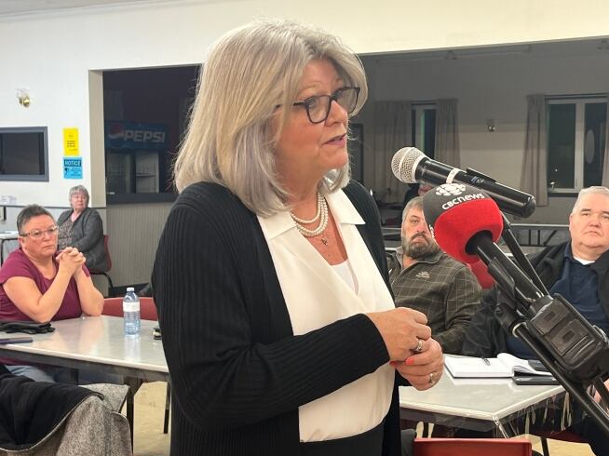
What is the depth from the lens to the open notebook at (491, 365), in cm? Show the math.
Edge pixels: (446, 368), (542, 364)
Real size across the view: about 33.3 cm
Apparent size = sqrt((542 - 446)^2 + (368 - 364)^2) = 96 px
Focal length: about 890 px
Depth = focal length * real size / apparent size = 890 * 33.3 / 96 = 308.7 cm
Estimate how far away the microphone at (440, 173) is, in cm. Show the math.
Edge pixels: (391, 158), (536, 207)
Real size across the view: about 23.5 cm
Apparent size = sqrt((536 - 391)^2 + (207 - 158)^2) = 153 px
Depth = focal length * real size / apparent size = 890 * 23.5 / 153 = 136.7 cm
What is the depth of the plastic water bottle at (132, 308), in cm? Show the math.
Edge pixels: (131, 287), (131, 335)
Real size across the view: about 22.0 cm
Apparent size = 335 - 287 = 48 px
Depth = focal length * real size / apparent size = 890 * 22.0 / 48 = 407.9 cm
